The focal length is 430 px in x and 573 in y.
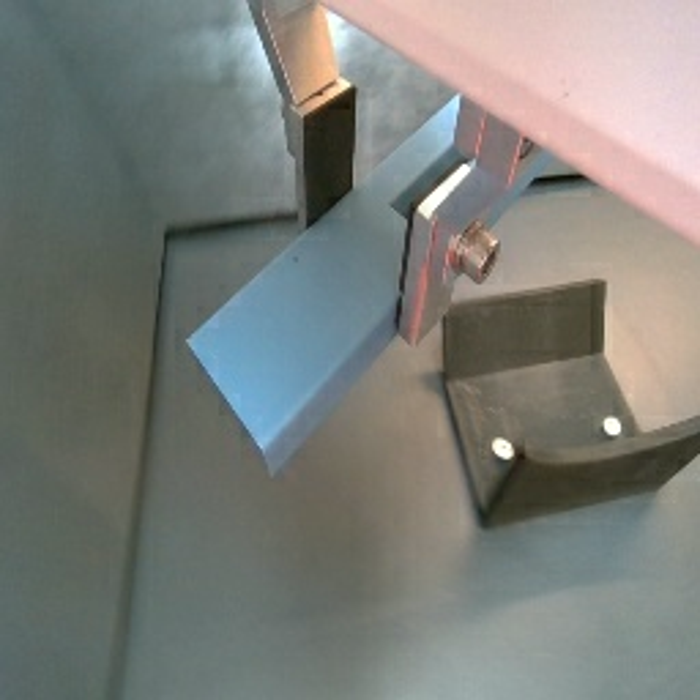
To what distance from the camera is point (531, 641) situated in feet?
0.758

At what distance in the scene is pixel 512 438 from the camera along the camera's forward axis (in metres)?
0.277

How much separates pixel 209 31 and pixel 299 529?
0.303 m

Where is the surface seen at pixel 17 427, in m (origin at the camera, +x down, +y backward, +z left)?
(0.029, -0.220, 0.168)

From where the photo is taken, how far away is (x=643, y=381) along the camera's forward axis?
0.306 meters

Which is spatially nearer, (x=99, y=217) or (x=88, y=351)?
(x=88, y=351)

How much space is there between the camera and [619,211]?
38.8 centimetres

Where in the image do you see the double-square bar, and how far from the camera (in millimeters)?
[307,334], 126 millimeters

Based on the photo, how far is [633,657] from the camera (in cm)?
22.8

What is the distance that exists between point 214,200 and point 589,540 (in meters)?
0.334

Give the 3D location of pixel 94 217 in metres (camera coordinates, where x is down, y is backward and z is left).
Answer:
(-0.074, -0.307, 0.179)

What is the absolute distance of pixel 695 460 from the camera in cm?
27.8

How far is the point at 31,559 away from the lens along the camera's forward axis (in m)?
0.206

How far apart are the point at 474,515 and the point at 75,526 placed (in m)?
0.226

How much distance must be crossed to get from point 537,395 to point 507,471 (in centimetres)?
9.4

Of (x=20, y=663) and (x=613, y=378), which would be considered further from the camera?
(x=613, y=378)

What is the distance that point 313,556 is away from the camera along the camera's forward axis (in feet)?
0.824
